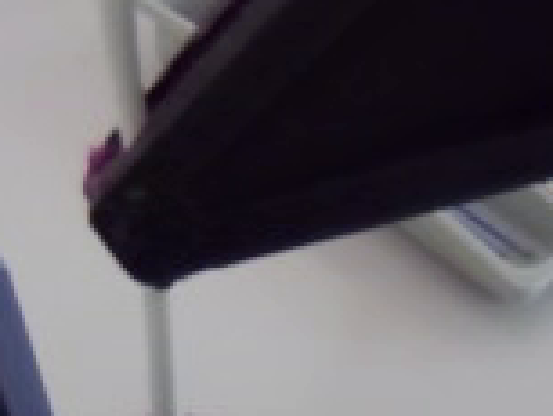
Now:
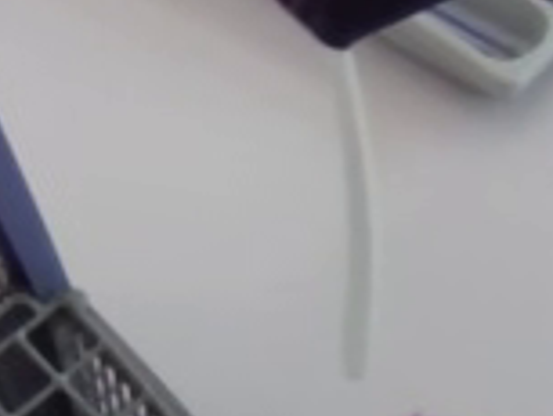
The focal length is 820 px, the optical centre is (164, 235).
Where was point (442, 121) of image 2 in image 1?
[452, 319]
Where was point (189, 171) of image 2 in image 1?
[194, 346]
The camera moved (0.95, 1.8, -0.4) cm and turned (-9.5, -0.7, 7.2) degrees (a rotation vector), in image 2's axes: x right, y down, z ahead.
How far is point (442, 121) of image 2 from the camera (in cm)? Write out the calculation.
Same point in image 1: (452, 319)
Lens distortion: too large to triangulate
Estimated depth ≈ 44.2 cm
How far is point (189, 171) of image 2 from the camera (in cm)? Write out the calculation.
Same point in image 1: (194, 346)
Lens distortion: small
With the camera's turn undone = (194, 346) rotated by (9.5, 0.7, -7.2) degrees = (209, 205)
Parallax in y = 205 - 171 = 34 px
Pixels from centre = 205 - 235 = -30 px
Depth = (focal length * move down - pixels from centre * move ahead) / parallax = (820 * 1.8 - (-30) * (-0.4)) / 34 = (1476 - 12) / 34 = 1464 / 34 = 43.1 cm
